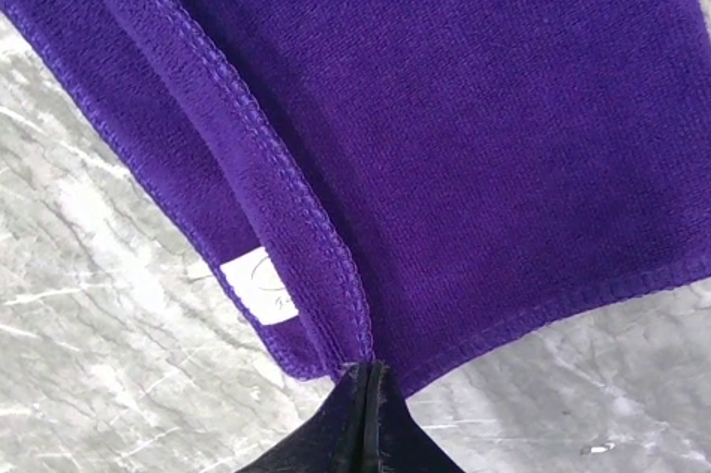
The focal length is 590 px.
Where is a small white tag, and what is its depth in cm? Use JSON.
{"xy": [253, 279], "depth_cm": 18.2}
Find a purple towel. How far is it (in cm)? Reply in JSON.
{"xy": [424, 156], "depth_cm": 15.7}
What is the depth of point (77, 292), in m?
0.200
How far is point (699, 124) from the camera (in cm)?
14.4
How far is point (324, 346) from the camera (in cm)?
17.9
